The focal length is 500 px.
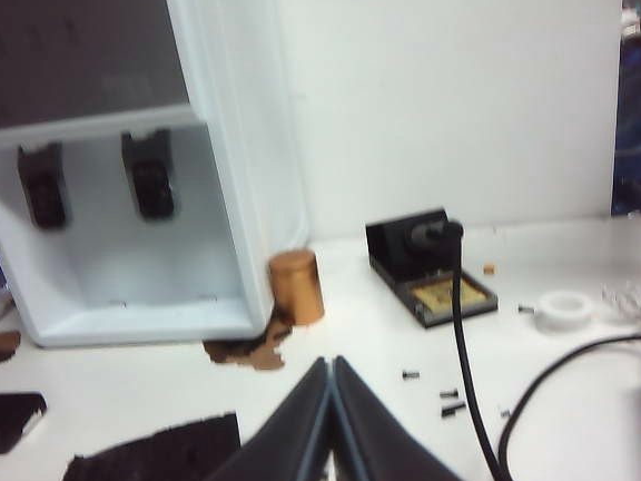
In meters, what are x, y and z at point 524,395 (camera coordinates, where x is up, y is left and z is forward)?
(-0.107, -0.140, 0.350)

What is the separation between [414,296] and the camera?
0.47 m

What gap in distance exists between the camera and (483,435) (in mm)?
311

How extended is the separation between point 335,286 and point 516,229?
0.801 feet

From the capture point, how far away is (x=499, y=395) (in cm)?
35.8

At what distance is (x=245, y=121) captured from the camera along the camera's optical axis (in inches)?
17.85

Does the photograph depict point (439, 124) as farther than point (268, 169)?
Yes

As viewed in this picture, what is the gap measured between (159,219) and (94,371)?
157 mm

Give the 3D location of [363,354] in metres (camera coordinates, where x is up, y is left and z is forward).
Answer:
(-0.096, -0.036, 0.424)

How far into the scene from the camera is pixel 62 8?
0.36 metres

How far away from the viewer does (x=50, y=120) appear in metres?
0.40

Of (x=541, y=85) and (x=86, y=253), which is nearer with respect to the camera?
(x=86, y=253)

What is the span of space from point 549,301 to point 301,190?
0.33 meters

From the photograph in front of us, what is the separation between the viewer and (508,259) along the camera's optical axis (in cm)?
55.2

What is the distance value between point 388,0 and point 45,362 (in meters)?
0.52

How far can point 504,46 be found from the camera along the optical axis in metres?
0.56

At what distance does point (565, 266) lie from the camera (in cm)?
51.9

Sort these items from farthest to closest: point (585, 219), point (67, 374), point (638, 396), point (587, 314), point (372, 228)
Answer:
point (585, 219)
point (372, 228)
point (67, 374)
point (587, 314)
point (638, 396)

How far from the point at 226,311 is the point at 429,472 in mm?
444

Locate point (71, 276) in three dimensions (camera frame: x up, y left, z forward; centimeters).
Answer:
(-3.7, 25.7, 52.6)

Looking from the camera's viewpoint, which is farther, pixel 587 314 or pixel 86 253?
pixel 86 253

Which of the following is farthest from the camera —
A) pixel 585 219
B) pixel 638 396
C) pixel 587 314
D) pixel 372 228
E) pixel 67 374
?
pixel 585 219

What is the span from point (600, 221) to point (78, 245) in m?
0.58
